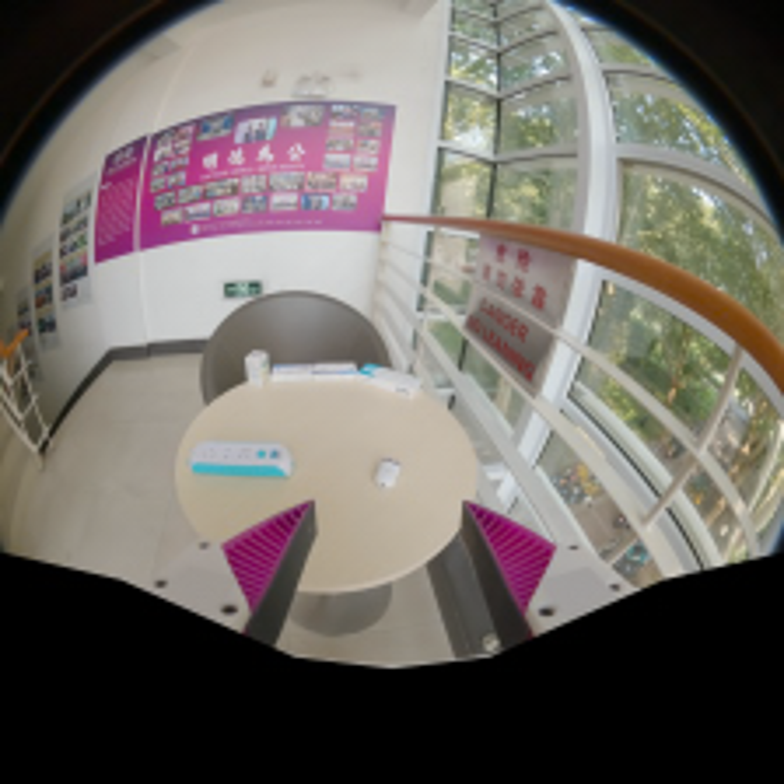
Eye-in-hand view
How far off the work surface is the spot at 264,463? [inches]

Its height is 1.2 inches.

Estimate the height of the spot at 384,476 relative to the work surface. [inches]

It's 0.7 inches up.

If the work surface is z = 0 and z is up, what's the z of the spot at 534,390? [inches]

It's 4.4 inches up.

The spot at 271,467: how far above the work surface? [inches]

It's 1.1 inches up.

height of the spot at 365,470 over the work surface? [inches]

Its height is 0.0 inches.

